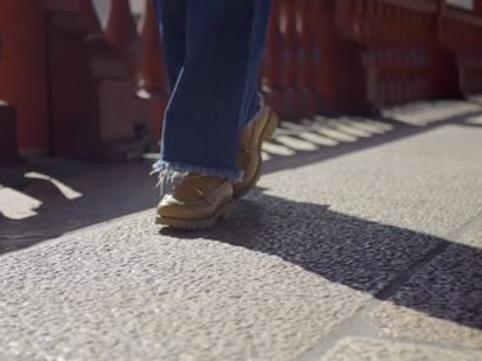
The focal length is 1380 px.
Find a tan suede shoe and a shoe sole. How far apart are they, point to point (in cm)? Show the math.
Tan suede shoe: pixel (254, 149), depth ≈ 317.1 cm
Shoe sole: pixel (260, 141), depth ≈ 322.1 cm
Difference across the image ≈ 2.7 cm
Depth difference = 322.1 − 317.1 = 5.0 cm
Straight-line distance = √(difference across the image² + depth difference²) = √(2.7² + 5.0²) = 5.7 cm
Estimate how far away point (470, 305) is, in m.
2.33
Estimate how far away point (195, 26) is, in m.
2.93
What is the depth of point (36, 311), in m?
2.33
